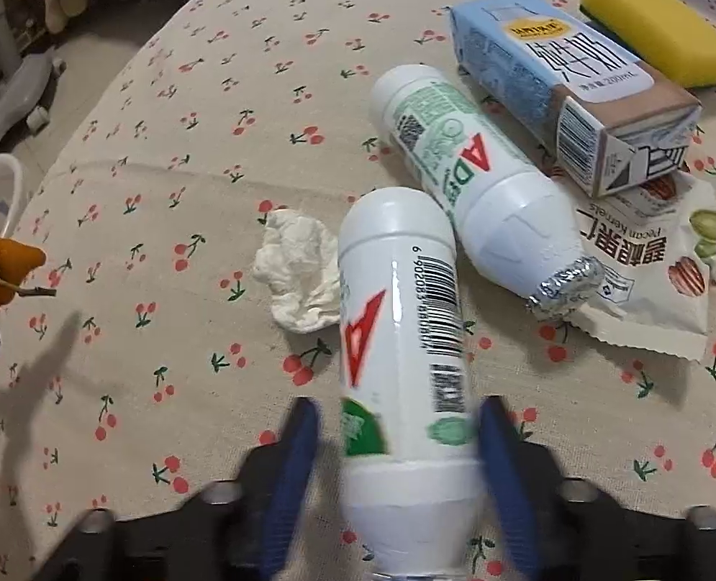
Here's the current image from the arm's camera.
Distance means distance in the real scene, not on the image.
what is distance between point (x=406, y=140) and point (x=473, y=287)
57 mm
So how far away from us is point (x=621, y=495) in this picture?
111 mm
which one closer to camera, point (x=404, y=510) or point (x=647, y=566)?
point (x=647, y=566)
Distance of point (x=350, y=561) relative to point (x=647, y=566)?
90 mm
